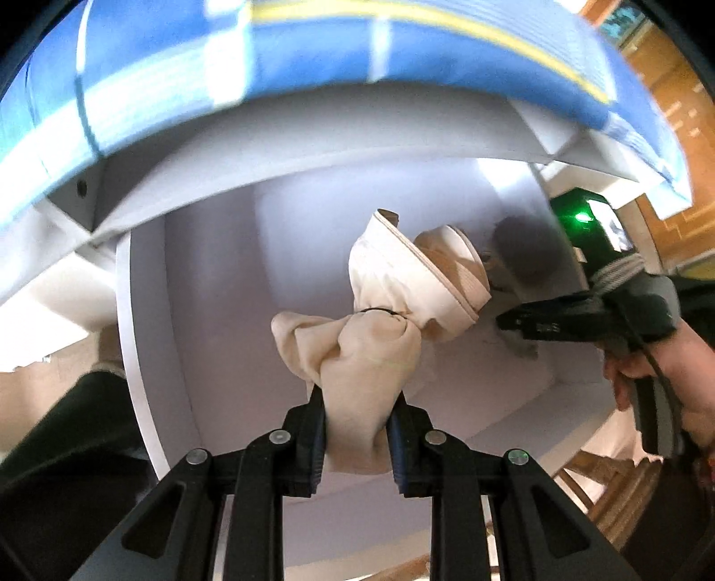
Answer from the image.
the point at (x=207, y=270) depth:
252 millimeters
the point at (x=207, y=270) to the point at (x=262, y=186) dist:
114 millimeters
the point at (x=373, y=359) depth:
104 millimeters
